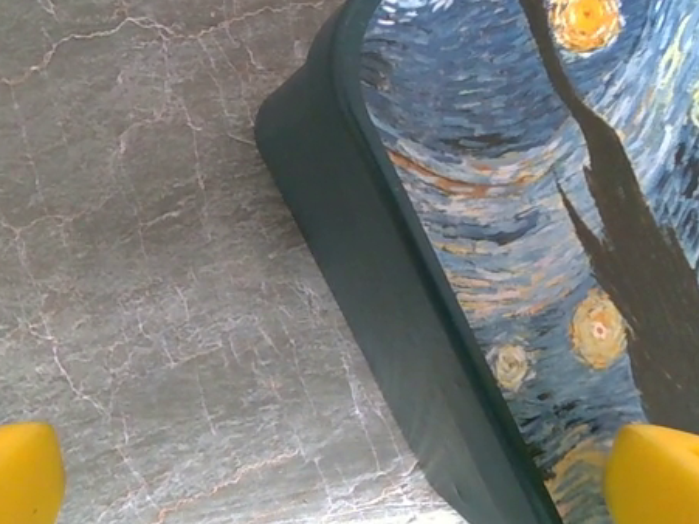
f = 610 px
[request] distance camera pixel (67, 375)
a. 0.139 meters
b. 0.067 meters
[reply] a
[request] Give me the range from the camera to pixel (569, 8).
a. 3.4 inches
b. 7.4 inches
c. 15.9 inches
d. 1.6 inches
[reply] a
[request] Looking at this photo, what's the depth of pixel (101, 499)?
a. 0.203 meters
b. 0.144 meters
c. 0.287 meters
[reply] b
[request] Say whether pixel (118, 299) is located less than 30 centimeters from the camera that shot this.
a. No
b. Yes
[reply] b
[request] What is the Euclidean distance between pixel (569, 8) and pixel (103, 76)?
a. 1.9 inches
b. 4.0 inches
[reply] b
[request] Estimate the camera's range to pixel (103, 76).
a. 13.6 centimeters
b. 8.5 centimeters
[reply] a
